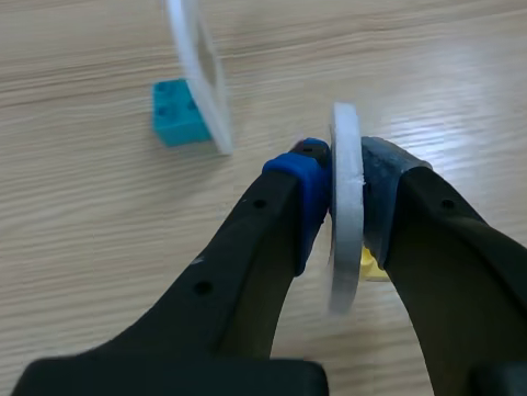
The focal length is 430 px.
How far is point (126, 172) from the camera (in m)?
0.246
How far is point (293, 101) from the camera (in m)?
0.267
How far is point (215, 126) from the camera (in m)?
0.219
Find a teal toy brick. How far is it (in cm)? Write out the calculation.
Pixel: (178, 122)
Edge pixels: (159, 83), (186, 142)
Size in the image = √((186 - 159)² + (142 - 83)²) = 65 px
Physical size ≈ 3.7 cm
Distance from the camera = focal length · physical size / size in the image = 430 · 3.7 / 65 = 24.5 cm
